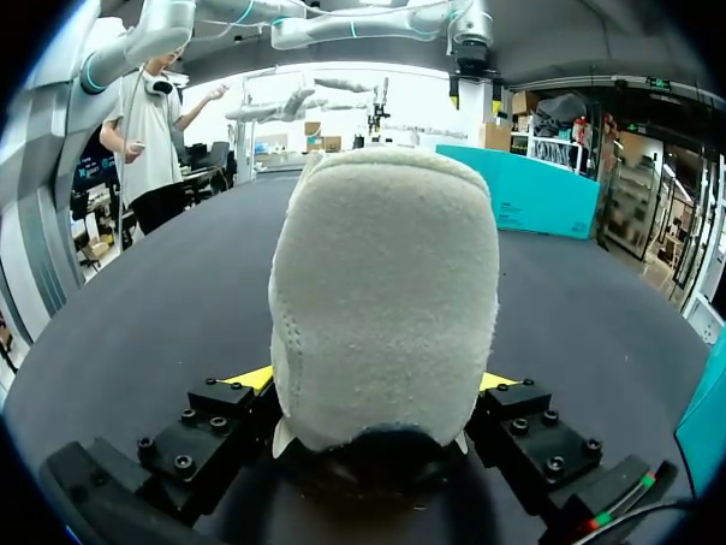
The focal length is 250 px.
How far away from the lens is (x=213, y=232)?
0.36 metres

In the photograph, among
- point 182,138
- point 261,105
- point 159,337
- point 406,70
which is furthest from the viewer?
point 406,70

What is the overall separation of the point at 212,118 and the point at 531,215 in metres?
5.10

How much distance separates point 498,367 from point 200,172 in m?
2.30

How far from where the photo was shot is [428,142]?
368.9cm

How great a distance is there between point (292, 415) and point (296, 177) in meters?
0.92

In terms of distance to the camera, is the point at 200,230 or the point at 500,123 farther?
the point at 500,123

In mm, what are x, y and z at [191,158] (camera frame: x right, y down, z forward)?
(-3229, -2143, 3586)

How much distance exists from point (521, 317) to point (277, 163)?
4588 mm

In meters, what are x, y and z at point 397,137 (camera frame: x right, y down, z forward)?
(0.540, -2.188, 3.662)

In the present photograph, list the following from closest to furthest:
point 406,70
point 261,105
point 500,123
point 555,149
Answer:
point 261,105
point 555,149
point 406,70
point 500,123

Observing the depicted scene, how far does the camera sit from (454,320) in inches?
2.20

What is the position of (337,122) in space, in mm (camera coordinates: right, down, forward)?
(-460, -2571, 3767)

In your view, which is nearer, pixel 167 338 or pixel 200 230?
pixel 167 338

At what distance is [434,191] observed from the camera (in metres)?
0.05

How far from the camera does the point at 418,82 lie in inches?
143.15

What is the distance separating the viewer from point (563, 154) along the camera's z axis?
89.42 inches

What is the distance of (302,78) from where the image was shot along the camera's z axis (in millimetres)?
1152

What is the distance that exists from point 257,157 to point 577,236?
4.69m

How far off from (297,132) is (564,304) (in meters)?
4.58

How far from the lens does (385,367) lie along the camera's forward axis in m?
0.06

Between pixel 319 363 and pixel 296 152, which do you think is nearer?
pixel 319 363

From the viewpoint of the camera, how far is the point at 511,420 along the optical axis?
58mm
